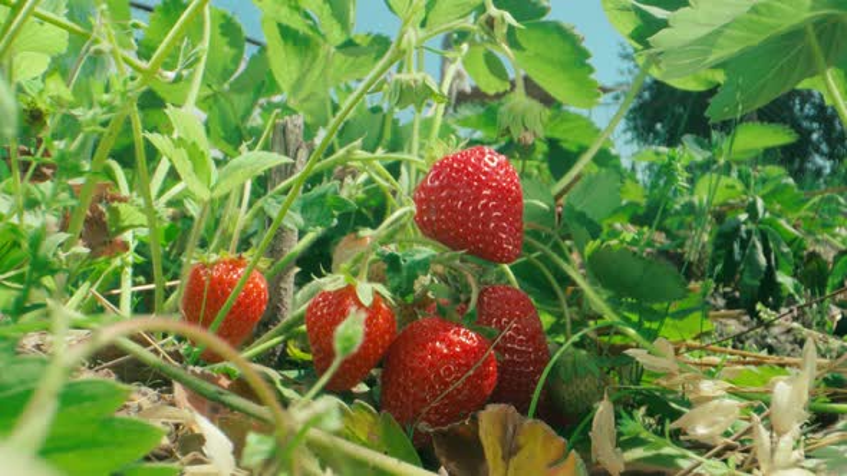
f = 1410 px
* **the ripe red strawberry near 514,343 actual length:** 4.0 cm
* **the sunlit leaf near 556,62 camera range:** 56.4 cm
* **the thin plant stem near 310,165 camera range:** 39.5 cm
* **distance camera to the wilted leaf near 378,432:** 36.8 cm
